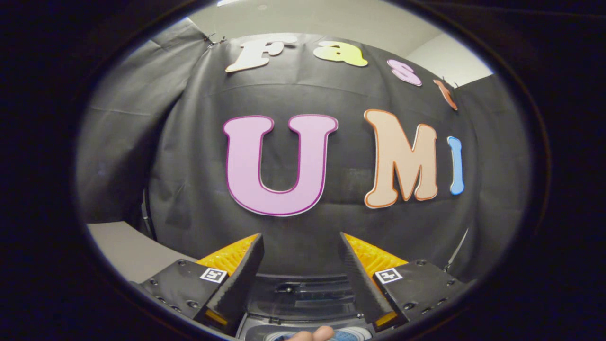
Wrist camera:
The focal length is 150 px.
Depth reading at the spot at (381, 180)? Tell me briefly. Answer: I'd estimate 14 in.
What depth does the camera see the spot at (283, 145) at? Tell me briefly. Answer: Close to 14 in.
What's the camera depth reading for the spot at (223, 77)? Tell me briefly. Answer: Roughly 15 in.
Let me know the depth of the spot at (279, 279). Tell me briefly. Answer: Maybe 8 in.
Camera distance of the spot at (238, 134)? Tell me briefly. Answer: Its depth is about 14 in.
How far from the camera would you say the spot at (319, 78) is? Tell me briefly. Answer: Approximately 15 in.
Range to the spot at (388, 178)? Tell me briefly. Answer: 14 in.
